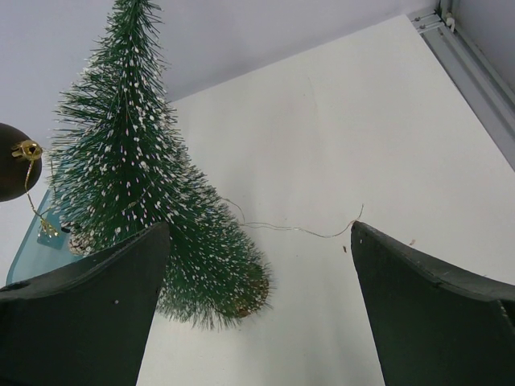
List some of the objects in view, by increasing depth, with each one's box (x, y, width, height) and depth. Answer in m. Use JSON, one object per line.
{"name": "green miniature christmas tree", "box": [51, 0, 219, 328], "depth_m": 0.154}
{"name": "dark brown ornament ball", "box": [0, 123, 42, 79], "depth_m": 0.176}
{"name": "blue plastic tray", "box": [6, 191, 75, 94], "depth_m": 0.569}

